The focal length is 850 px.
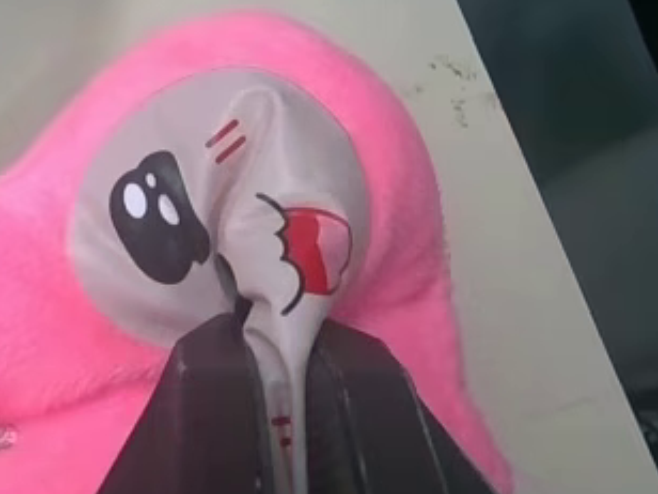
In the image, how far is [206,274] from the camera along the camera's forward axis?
0.091 m

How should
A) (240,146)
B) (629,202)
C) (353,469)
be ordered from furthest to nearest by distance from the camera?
(629,202) → (240,146) → (353,469)

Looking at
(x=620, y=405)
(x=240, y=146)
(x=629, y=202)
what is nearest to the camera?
(x=240, y=146)

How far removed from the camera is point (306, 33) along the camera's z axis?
0.111 metres

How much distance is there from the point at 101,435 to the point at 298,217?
3.6 centimetres

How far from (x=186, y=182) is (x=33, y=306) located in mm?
26

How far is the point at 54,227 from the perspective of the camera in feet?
0.333

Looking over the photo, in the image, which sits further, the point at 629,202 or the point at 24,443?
the point at 629,202

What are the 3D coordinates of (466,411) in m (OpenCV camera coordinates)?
(0.020, 0.024, 0.126)

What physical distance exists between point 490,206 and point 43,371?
103 mm

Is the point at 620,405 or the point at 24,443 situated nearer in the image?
the point at 24,443

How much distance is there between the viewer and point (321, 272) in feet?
0.278

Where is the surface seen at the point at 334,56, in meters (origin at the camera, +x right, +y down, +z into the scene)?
(0.000, -0.024, 0.109)

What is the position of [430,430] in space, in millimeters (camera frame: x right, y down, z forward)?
(8, 16, 73)

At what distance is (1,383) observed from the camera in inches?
3.88

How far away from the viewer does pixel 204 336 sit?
0.268ft

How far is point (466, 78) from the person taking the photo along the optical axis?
7.24 inches

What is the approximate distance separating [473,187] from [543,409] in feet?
0.149

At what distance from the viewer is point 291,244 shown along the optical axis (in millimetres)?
85

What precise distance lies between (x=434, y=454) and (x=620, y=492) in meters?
0.105

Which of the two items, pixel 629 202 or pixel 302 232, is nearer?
pixel 302 232

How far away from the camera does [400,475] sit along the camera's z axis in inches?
2.67
